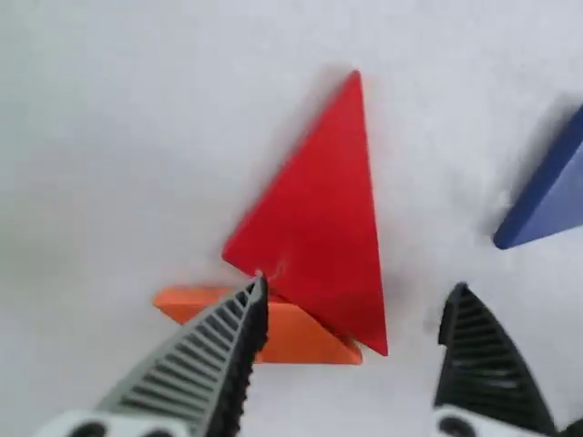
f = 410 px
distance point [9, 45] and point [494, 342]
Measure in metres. approx. 0.147 m
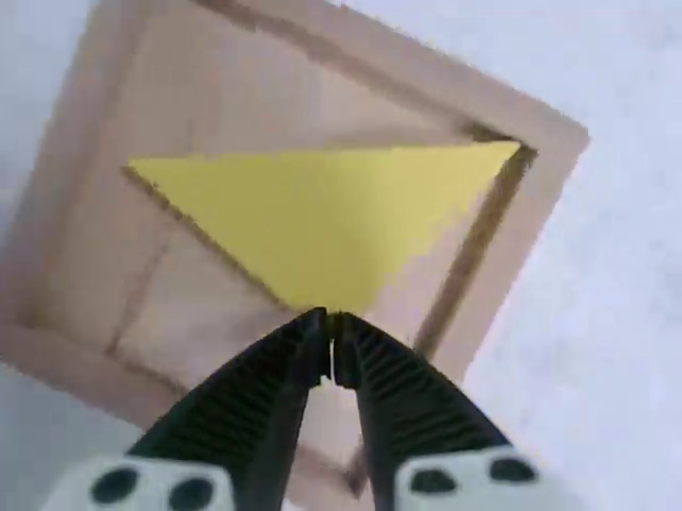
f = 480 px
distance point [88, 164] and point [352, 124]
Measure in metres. approx. 0.068 m
